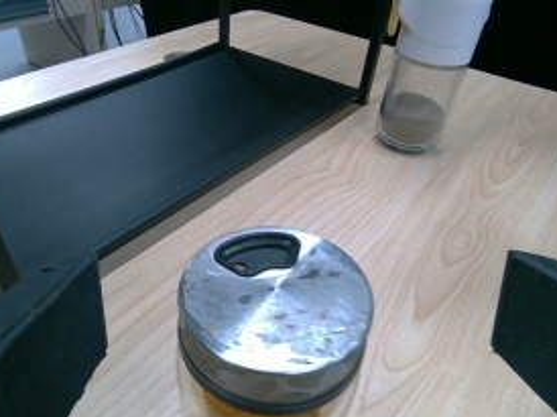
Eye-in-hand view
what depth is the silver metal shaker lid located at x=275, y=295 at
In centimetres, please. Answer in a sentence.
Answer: The silver metal shaker lid located at x=275, y=295 appears at a camera distance of 13.1 cm.
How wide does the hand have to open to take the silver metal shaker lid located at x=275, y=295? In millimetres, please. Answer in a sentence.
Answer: The silver metal shaker lid located at x=275, y=295 has a width of 54 mm.
